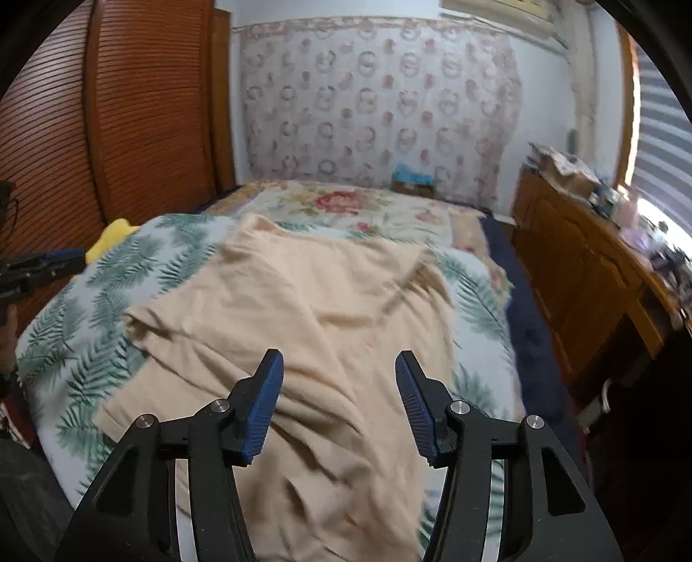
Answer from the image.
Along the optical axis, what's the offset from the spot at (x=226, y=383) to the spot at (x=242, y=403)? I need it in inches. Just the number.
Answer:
-4.4
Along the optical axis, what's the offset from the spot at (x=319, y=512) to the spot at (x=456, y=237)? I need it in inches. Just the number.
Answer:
35.8
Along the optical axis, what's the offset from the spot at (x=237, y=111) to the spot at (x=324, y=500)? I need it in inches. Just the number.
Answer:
-68.2
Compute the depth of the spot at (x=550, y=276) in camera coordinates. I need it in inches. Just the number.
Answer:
47.2
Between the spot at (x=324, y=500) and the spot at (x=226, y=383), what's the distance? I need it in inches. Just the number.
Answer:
4.6
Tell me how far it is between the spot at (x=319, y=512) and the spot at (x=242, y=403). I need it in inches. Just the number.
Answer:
4.1
